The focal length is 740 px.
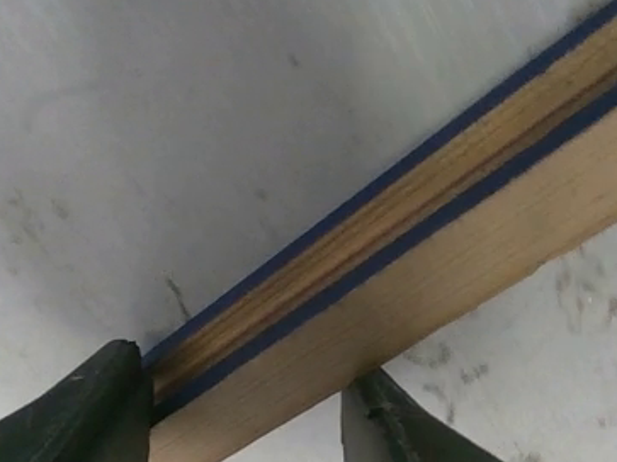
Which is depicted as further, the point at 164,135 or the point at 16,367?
the point at 16,367

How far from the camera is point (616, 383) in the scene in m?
0.148

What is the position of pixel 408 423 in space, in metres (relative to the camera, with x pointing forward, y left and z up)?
(0.099, -0.013, -0.026)

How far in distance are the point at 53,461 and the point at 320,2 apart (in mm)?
76

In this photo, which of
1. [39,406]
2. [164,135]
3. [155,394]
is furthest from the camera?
[155,394]

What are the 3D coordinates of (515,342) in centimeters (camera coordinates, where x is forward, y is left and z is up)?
(14.5, -4.0, -2.2)

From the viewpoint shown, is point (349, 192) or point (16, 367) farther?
point (16, 367)

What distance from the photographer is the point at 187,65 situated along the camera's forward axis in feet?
0.397

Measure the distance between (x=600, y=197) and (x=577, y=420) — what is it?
5.8cm

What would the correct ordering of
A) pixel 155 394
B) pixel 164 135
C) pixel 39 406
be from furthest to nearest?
pixel 155 394 > pixel 164 135 > pixel 39 406

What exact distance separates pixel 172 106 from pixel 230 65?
12 mm

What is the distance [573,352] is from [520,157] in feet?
0.158

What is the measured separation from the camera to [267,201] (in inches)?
5.23

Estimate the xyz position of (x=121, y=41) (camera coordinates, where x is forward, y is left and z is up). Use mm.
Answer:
(120, 30, 31)

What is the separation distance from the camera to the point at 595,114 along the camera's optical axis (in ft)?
0.369

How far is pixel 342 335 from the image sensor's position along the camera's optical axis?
13.4 cm

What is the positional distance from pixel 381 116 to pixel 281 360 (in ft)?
0.160

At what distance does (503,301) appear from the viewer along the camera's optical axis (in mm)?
140

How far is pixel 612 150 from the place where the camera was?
0.114m

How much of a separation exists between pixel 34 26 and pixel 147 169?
0.097 feet

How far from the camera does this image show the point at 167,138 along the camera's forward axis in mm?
128

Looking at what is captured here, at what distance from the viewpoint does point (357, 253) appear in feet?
0.432

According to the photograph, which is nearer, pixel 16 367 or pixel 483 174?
pixel 483 174
